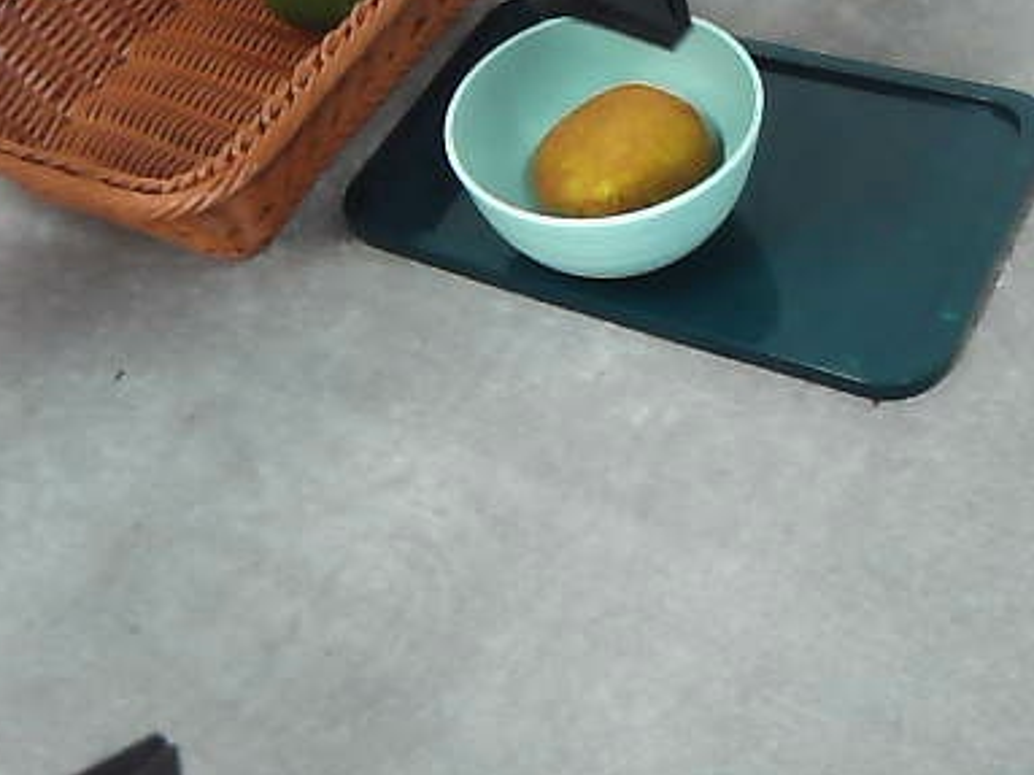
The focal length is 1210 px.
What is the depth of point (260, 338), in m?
0.494
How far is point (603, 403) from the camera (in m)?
0.454
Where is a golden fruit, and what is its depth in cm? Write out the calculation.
Position in the image: (622, 152)
Edge pixels: (531, 180), (706, 122)
Size in pixels = √((706 - 531)² + (180 - 122)²) = 184 px
True size ≈ 7.1 cm
Distance = focal length · true size / size in pixels = 1210 · 7.1 / 184 = 46.7 cm
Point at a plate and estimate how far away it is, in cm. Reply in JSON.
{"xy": [903, 211], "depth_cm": 48.2}
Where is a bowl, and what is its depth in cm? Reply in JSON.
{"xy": [606, 241], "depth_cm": 43.4}
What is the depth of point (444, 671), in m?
0.401
